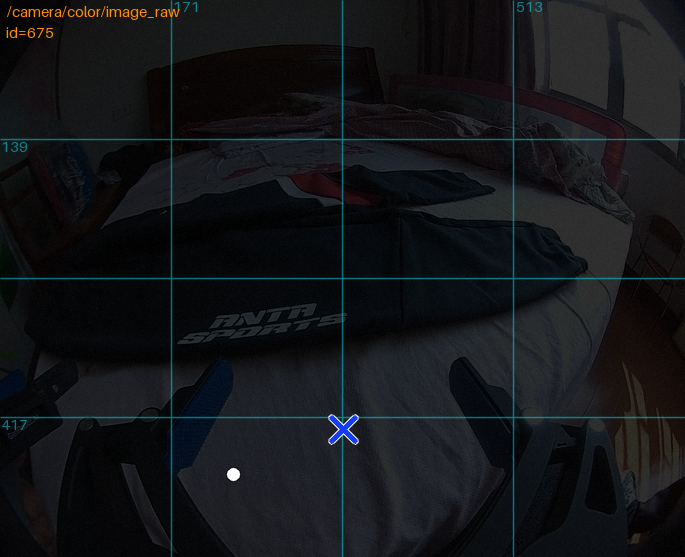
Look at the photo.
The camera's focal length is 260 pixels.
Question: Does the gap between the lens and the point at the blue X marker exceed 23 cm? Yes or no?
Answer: no

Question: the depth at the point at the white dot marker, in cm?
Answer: The depth is 12.7 cm.

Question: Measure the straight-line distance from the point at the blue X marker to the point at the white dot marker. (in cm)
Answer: About 8.0 cm, straight-line.

